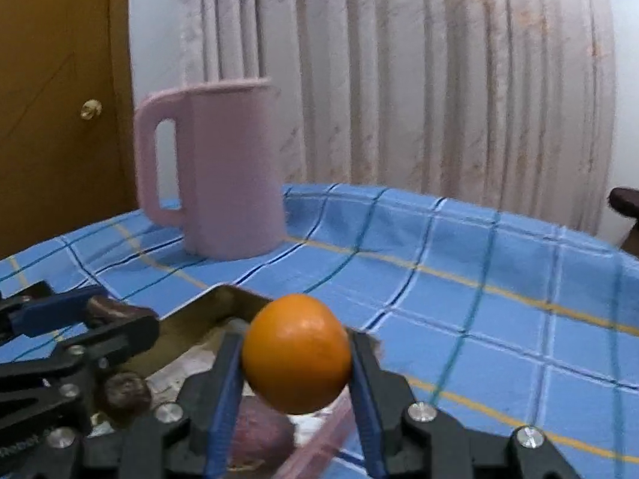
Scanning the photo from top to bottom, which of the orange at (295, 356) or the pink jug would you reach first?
the pink jug

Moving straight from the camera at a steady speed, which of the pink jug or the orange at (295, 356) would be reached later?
the pink jug

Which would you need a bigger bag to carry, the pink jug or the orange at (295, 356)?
the pink jug

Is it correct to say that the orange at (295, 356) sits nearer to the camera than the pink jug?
yes

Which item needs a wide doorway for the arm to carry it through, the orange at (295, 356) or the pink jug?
the pink jug

